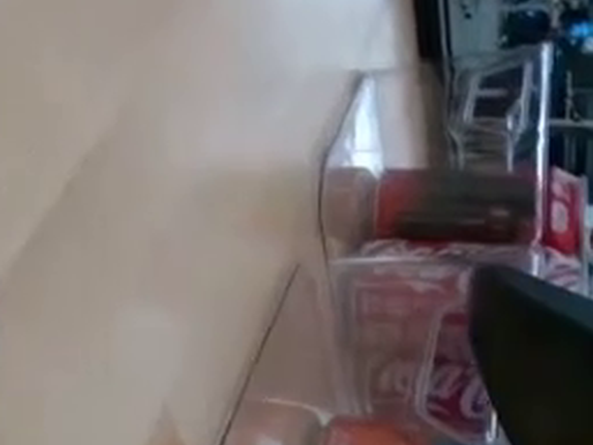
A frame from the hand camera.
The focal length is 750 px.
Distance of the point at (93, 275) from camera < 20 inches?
Yes.
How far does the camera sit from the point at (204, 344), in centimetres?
It's roughly 27.9 centimetres from the lens.
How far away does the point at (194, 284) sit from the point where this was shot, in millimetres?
It's about 268 millimetres away.
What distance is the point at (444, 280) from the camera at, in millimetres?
I'd estimate 423 millimetres.
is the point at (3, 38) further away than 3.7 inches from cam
Yes.
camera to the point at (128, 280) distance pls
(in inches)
Roughly 8.8 inches.
